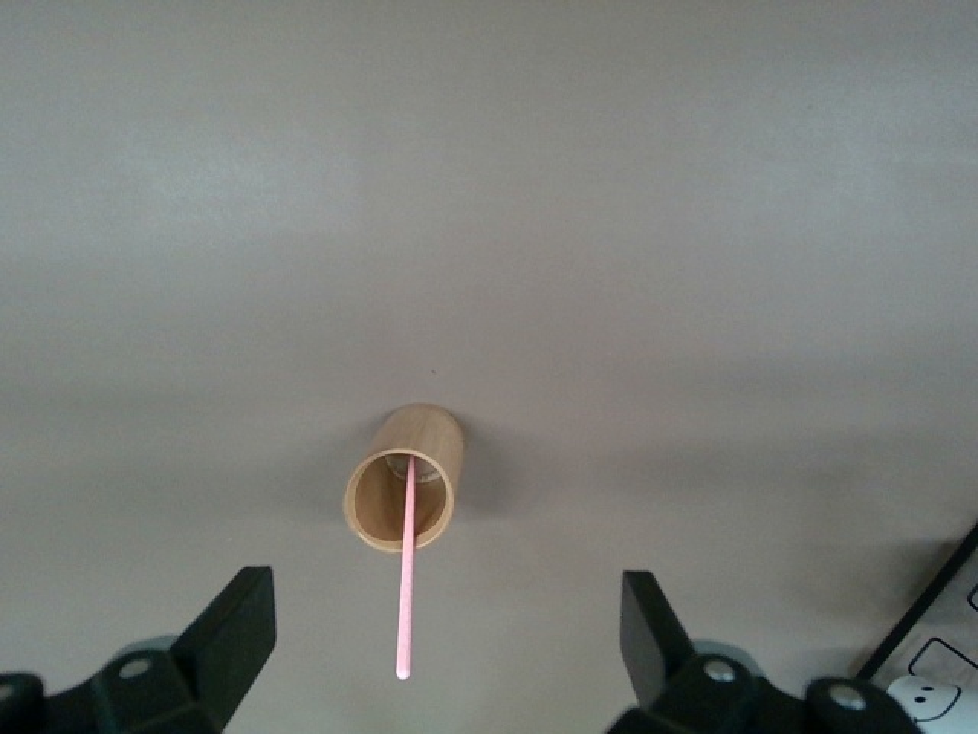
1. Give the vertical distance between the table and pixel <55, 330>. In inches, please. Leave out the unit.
0.0
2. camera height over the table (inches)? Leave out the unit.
20.6
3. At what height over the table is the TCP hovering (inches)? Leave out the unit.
14.7
